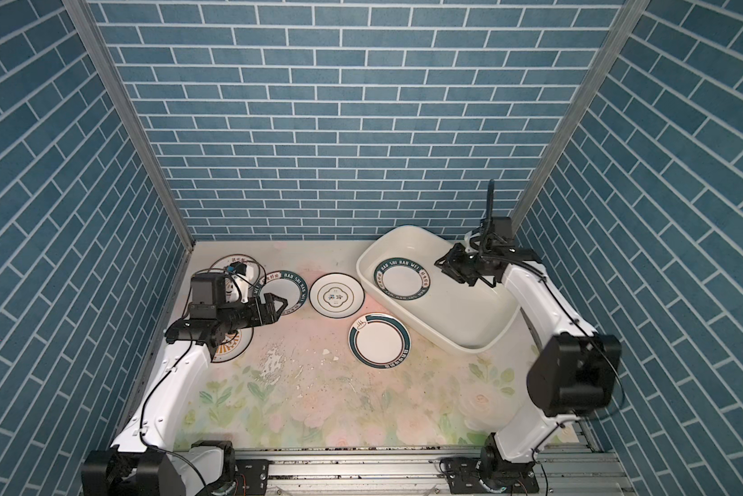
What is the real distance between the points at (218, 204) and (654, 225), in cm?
116.6
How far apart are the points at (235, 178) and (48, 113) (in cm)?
48.2
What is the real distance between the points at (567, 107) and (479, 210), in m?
0.375
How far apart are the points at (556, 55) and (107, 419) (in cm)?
142.2
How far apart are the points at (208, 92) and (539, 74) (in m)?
0.851
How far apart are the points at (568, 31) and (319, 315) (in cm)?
94.4
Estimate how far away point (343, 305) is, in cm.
105.2
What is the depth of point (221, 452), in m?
0.645
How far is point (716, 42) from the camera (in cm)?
58.1
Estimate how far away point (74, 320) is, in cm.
71.8
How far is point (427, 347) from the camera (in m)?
0.965
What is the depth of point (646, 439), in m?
0.704
